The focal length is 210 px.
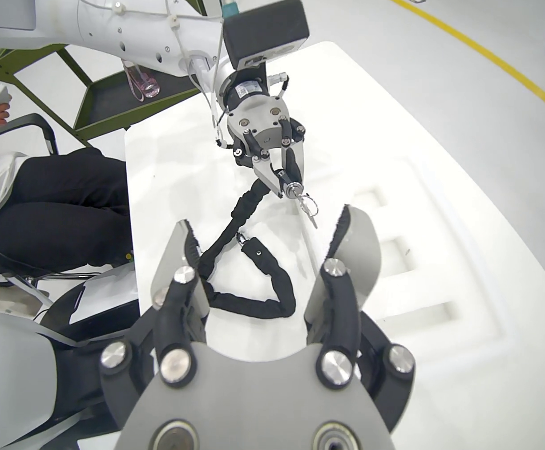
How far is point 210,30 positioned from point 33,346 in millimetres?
547

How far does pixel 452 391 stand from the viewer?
25.2 cm

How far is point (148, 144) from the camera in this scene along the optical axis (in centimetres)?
48.9

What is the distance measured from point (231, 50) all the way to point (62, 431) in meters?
0.73

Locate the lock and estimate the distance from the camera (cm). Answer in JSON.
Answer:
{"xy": [293, 188], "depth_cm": 22.0}

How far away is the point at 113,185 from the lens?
1.966 ft

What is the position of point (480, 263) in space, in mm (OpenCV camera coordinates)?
(279, 52, 277)

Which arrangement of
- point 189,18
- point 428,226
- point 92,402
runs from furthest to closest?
point 92,402 → point 428,226 → point 189,18

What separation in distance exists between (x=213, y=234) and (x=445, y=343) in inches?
14.35

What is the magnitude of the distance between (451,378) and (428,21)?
235.1cm

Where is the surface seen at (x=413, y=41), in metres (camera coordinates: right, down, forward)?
(0.998, -1.295, 1.397)

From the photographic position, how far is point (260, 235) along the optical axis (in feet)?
1.21

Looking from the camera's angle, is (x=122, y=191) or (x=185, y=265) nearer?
(x=185, y=265)

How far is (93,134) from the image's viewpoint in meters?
0.76

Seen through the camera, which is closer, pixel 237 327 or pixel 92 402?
pixel 237 327

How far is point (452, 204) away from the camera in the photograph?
1.073 feet

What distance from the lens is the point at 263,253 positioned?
0.34 meters

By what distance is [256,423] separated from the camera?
0.05 metres
